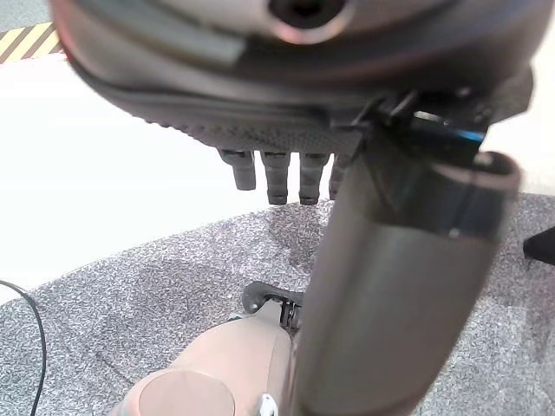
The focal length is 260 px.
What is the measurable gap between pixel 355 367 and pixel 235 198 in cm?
47.8

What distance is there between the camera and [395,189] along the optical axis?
62 mm

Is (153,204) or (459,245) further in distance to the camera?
(153,204)

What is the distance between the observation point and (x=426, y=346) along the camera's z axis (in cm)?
7.2

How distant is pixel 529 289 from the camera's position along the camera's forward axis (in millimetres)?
508

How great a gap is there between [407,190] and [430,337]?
4.1cm

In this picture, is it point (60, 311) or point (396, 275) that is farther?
point (60, 311)

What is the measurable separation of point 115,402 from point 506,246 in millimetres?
807

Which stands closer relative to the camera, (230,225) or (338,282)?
(338,282)

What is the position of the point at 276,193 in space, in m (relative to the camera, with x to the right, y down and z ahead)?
(-0.011, -0.021, 0.219)

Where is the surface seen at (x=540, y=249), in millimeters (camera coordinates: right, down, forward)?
(469, 57, 485)

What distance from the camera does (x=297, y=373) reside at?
9.7 centimetres

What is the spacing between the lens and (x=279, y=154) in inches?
6.22

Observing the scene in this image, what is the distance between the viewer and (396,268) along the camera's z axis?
2.57 inches

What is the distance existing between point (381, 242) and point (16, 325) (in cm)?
71.5

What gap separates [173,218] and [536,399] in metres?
0.780

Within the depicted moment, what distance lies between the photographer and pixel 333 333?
0.258 feet

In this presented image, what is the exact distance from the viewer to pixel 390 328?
7.0 cm

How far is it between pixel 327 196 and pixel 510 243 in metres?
0.375

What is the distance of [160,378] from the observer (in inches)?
7.50

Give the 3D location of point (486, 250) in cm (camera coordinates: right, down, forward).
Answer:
(4.7, 0.8, 6.3)
